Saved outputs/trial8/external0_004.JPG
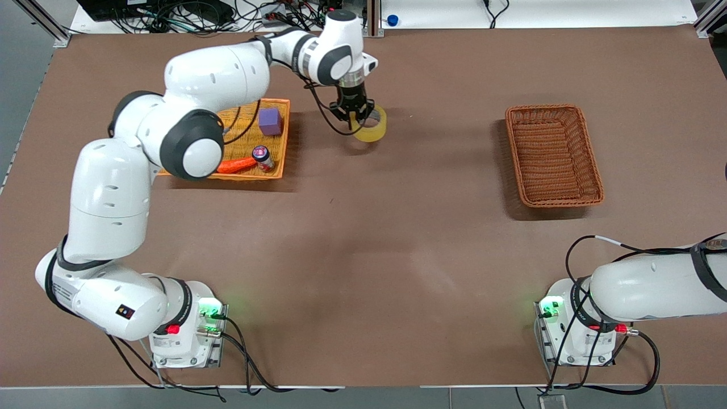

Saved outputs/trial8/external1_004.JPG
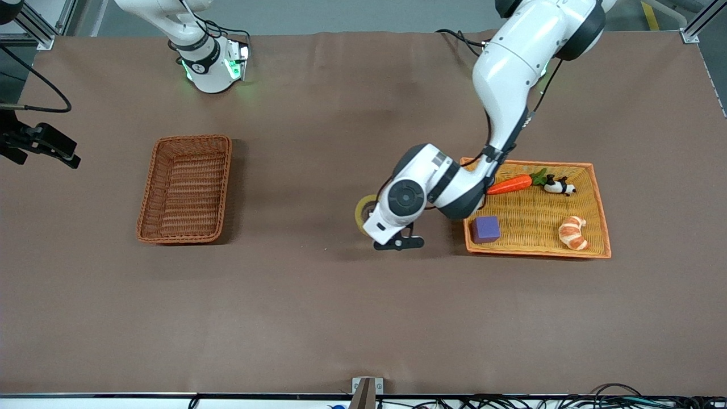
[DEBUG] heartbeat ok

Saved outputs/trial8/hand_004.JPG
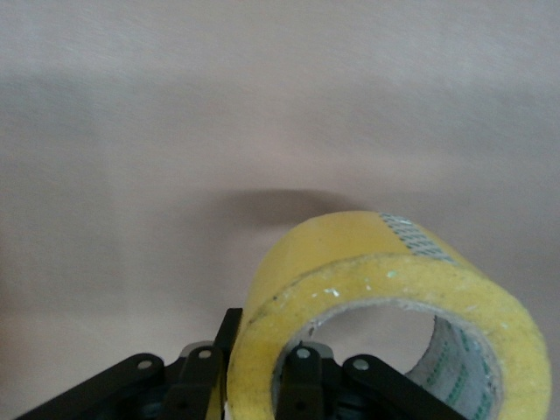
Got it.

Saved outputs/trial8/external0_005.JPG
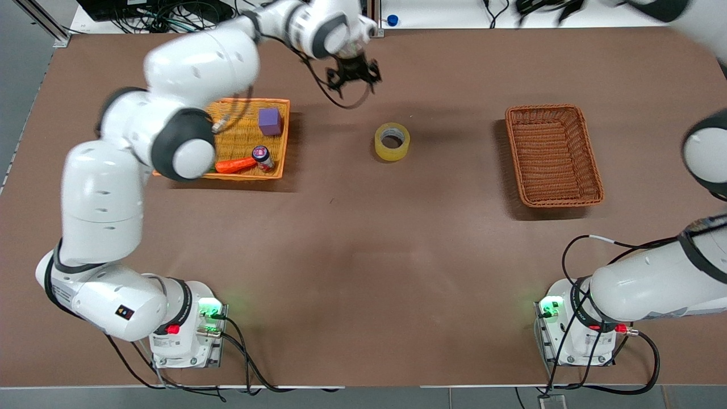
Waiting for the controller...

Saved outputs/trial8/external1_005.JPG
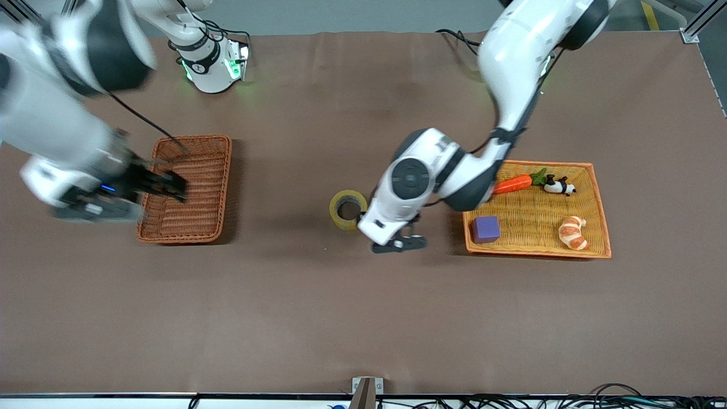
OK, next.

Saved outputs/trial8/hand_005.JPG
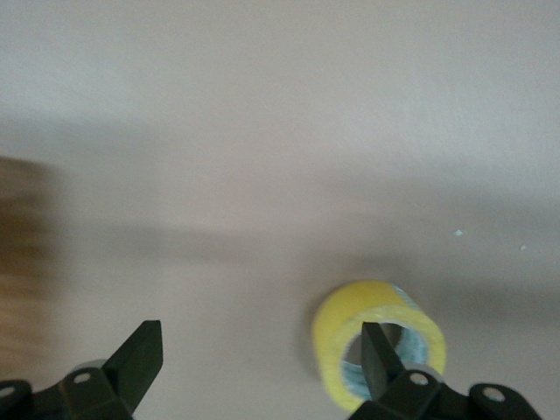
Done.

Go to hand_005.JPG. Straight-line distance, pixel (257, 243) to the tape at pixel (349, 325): 0.10 meters.
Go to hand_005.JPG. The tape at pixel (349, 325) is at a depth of 0.27 meters.
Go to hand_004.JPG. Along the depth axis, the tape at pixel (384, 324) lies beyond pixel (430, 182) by 0.03 meters.
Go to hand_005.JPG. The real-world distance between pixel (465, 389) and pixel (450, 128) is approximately 0.27 meters.
